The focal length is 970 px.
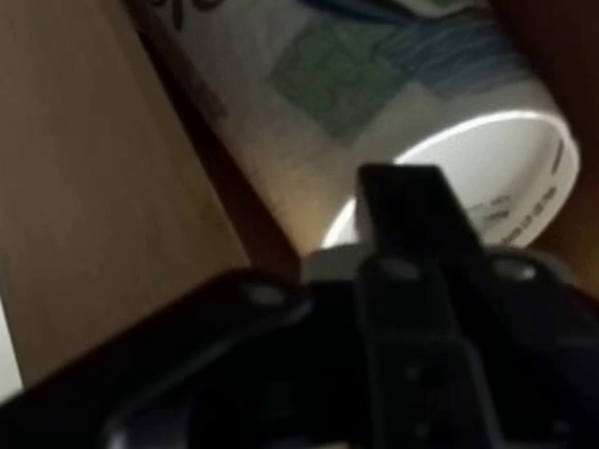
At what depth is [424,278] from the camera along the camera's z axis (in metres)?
0.128

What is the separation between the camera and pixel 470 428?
0.308 feet

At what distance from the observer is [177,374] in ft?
0.344

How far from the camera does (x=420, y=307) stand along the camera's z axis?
122 millimetres

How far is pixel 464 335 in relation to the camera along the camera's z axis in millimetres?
118

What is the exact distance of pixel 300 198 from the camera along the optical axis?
21.0 cm

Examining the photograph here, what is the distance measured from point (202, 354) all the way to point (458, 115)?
9.8cm

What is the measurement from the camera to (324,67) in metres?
0.207

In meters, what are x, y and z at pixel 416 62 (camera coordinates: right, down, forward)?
(0.024, -0.033, 0.198)

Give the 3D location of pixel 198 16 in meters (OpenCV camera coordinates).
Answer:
(-0.024, -0.049, 0.224)

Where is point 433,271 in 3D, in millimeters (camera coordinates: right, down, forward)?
(17, 6, 130)

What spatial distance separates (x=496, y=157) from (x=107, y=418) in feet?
0.404

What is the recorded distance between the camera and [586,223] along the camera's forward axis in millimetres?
242

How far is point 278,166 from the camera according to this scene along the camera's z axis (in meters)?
0.211
